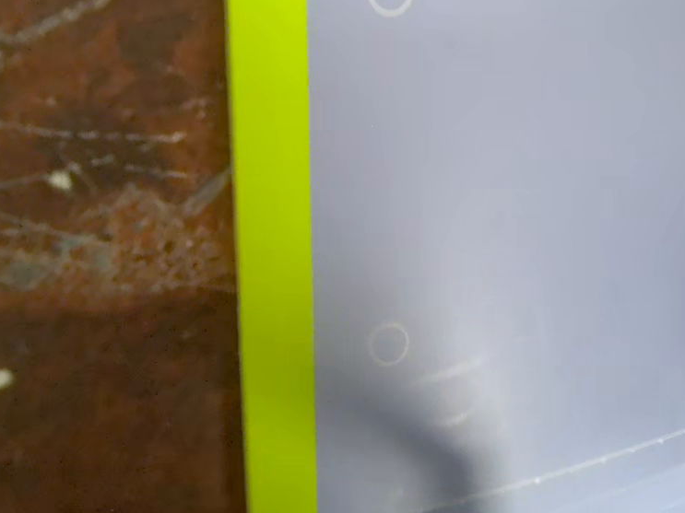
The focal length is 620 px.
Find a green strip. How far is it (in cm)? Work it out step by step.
Position in the image: (271, 169)
Edge pixels: (236, 241), (312, 238)
Size in pixels = √((312 − 236)² + (241 − 238)²) = 76 px
Real size ≈ 1.1 cm
Depth = focal length × real size / size in pixels = 620 × 1.1 / 76 = 9.0 cm
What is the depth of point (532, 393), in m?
0.11
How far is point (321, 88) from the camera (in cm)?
8.7
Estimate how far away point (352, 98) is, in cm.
8.9
